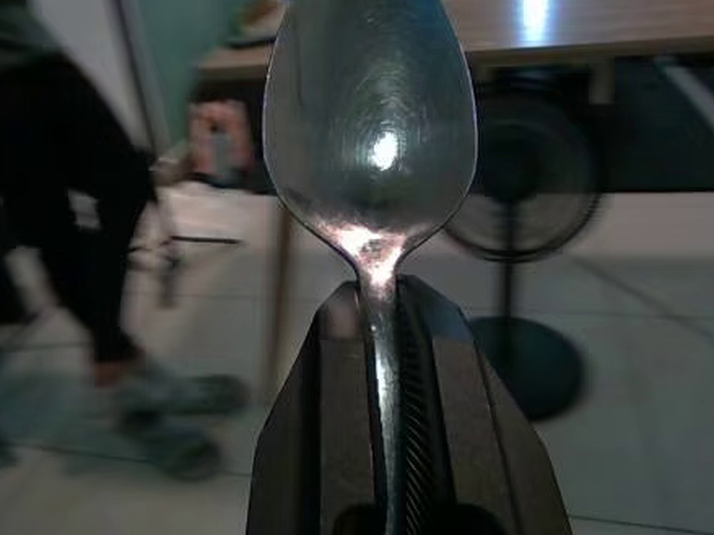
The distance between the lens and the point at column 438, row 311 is 9.5 centimetres.
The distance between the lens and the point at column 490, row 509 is 6.9 centimetres.
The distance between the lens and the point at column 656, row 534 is 98.4 centimetres.
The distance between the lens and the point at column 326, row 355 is 8.3 centimetres.
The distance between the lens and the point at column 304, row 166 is 12.1 centimetres.
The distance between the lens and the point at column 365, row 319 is 9.4 centimetres.
